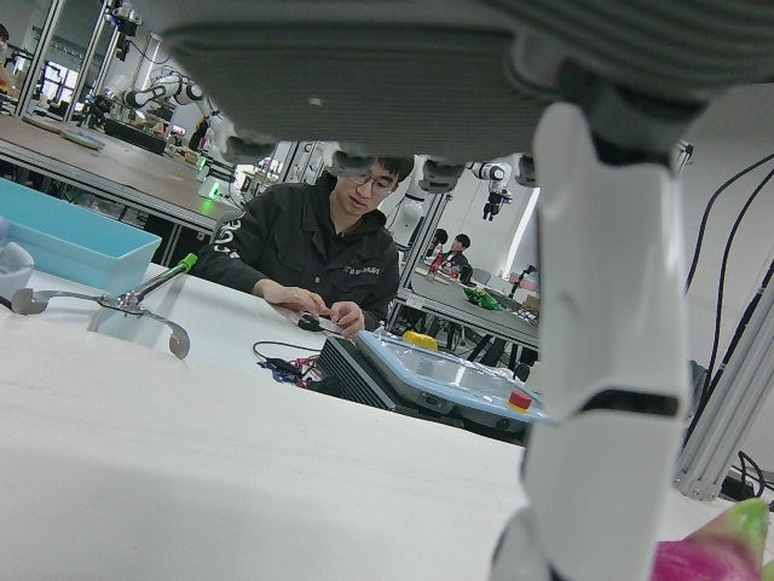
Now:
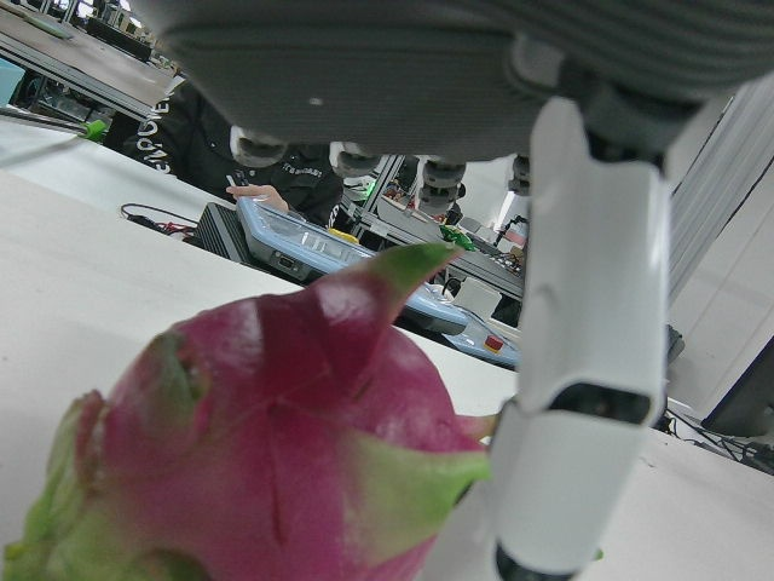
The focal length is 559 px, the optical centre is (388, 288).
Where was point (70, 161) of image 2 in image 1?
[188, 304]
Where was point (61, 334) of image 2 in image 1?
[404, 548]
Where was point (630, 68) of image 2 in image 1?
on the gripper
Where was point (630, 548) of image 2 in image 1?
out of view
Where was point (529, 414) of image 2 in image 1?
on the gripper
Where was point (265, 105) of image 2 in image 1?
on the gripper
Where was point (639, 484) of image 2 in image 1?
out of view
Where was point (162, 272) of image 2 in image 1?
[392, 452]
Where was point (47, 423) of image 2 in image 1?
out of view
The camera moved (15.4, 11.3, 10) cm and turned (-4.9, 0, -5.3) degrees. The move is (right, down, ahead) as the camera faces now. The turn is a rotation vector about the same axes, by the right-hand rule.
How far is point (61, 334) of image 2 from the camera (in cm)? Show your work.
Same point in image 1: (404, 548)
Lens distortion: small
With the camera's turn undone = (404, 548) rotated by (4.9, 0, 5.3) degrees = (382, 492)
Shift in x = 382 - 61 = 321 px
Pixels from centre = 382 - 388 = -6 px
Depth = (focal length * move right - pixels from centre * move ahead) / shift = (559 * 15.4 - (-6) * 10) / 321 = (8608.6 - (-60)) / 321 = 8668.6 / 321 = 27.0 cm
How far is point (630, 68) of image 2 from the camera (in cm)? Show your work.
Same point in image 1: it moves with the camera, so can't triangulate
Estimated depth ≈ 6.6 cm
